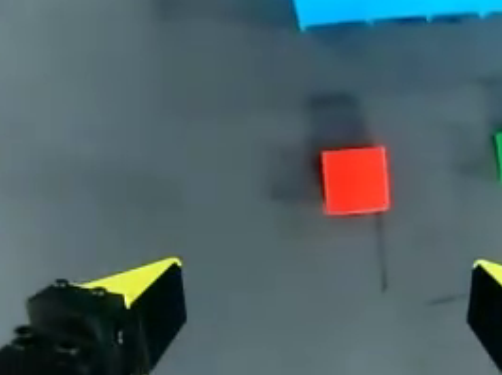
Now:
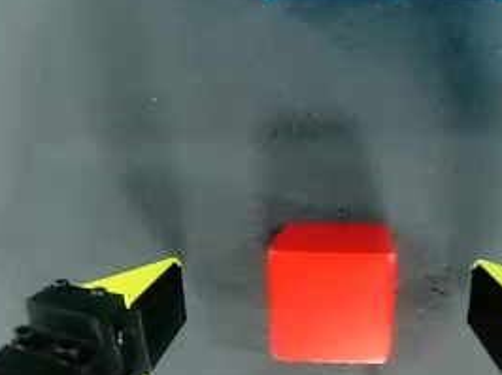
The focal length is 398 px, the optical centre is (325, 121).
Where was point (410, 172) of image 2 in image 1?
[388, 119]
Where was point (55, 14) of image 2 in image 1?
[160, 44]
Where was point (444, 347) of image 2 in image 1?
[422, 223]
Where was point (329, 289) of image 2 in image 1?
[355, 172]
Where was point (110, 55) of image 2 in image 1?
[207, 68]
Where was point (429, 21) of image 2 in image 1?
[390, 38]
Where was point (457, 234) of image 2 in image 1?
[418, 151]
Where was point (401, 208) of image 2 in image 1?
[385, 139]
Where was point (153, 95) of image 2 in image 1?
[240, 89]
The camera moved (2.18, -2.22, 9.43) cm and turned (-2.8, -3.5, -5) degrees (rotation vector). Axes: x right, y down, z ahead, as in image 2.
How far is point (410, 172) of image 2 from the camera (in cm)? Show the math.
Match in image 1: (388, 119)
Lens distortion: small
Corrected for the turn = (388, 119) rotated by (2.8, 3.5, 5) degrees = (414, 106)
Disparity in y = 106 - 172 = -66 px
Pixels from centre = 106 - 121 = -15 px
Depth = (focal length · move down - pixels from centre · move ahead) / disparity = (398 · (-2.22) - (-15) · 9.43) / (-66) = (-883.56 - (-141.45)) / (-66) = -742.11 / (-66) = 11.2 cm
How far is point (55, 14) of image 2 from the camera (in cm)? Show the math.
Match in image 1: (160, 44)
Lens distortion: too large to triangulate
Estimated depth ≈ 11.5 cm
